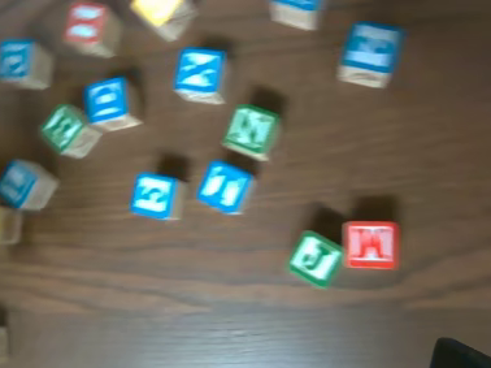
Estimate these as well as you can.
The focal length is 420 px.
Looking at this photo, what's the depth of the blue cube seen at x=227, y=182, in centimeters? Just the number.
29.8
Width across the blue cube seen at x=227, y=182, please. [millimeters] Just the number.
35
